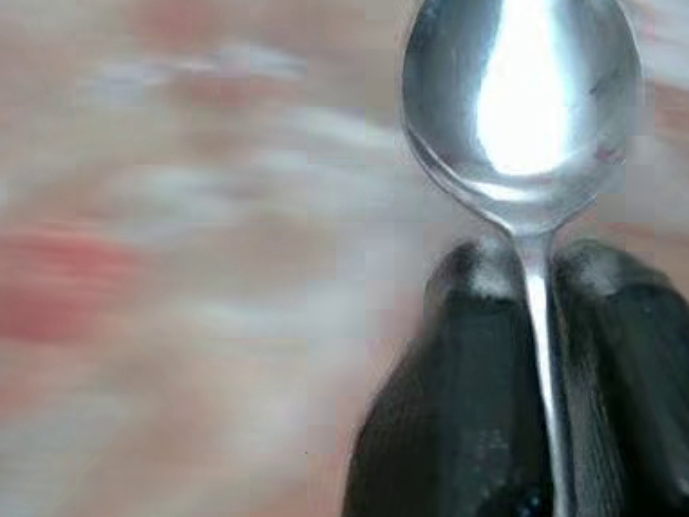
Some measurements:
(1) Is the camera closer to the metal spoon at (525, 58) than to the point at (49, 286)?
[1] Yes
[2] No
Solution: 1
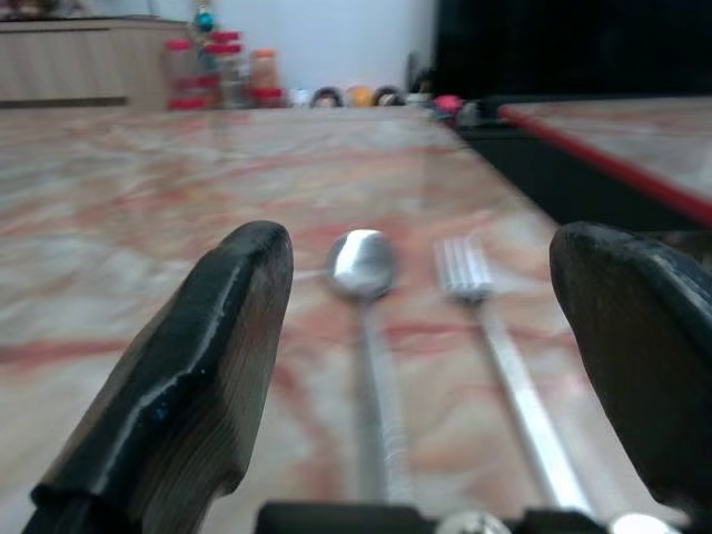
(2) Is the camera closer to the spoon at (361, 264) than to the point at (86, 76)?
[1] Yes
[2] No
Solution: 1
